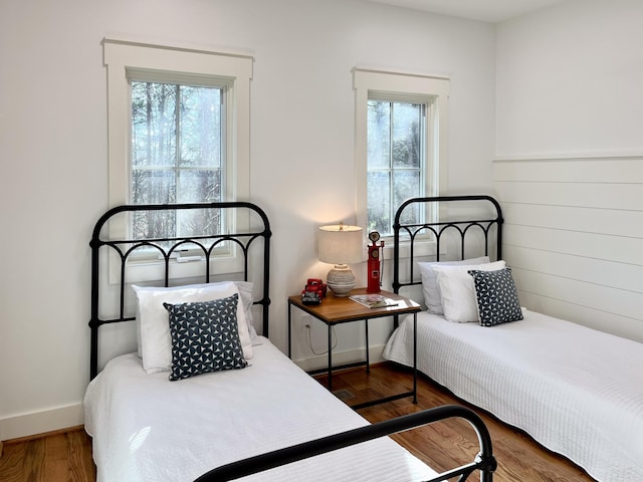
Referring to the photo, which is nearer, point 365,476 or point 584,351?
point 365,476

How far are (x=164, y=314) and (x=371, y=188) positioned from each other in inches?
70.2

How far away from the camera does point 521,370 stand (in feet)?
9.20

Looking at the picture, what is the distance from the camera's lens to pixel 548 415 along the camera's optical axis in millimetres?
2625

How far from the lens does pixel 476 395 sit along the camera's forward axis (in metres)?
3.08

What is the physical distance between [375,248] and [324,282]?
0.42 metres

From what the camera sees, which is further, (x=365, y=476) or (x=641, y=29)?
(x=641, y=29)

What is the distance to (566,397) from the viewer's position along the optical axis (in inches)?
101

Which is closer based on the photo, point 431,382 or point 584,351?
point 584,351

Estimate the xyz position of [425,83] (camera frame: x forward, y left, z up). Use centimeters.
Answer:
(386, -76, 115)

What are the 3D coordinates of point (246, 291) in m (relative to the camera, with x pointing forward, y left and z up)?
(3.10, 0.44, -0.30)

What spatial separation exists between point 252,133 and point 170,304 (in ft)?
3.93

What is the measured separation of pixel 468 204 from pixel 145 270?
247 cm

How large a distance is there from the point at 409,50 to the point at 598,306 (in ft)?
7.21

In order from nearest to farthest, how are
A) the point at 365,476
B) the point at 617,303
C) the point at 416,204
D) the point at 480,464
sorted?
the point at 480,464 → the point at 365,476 → the point at 617,303 → the point at 416,204

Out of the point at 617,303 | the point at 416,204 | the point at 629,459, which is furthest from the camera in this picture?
the point at 416,204

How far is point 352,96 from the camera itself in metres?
3.59

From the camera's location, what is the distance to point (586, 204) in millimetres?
3541

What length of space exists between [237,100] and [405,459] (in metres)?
2.23

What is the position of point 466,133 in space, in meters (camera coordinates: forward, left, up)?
(4.09, -1.13, 0.84)

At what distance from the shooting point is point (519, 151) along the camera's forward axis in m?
4.02

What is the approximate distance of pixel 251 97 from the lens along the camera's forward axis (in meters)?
3.24

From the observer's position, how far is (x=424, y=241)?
13.2 ft
